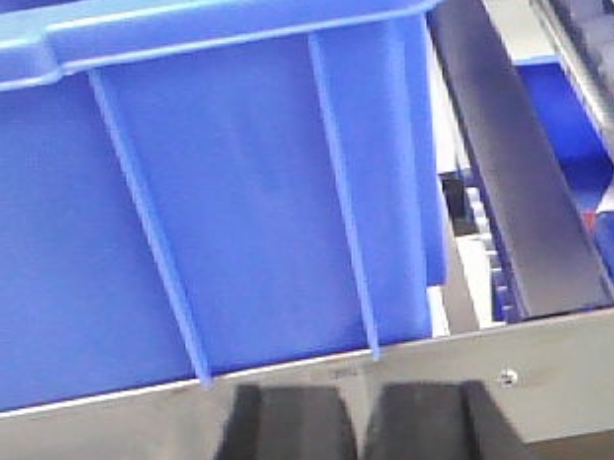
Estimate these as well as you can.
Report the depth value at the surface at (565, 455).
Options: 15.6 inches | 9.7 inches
15.6 inches
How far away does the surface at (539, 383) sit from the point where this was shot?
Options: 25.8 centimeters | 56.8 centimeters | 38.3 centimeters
38.3 centimeters
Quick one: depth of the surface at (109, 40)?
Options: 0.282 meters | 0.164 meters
0.282 meters
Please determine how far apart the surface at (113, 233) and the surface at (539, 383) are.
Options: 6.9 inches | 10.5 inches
6.9 inches
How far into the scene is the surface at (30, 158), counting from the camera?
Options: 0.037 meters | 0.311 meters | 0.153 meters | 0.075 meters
0.311 meters
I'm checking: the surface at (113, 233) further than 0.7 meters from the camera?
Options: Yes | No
No
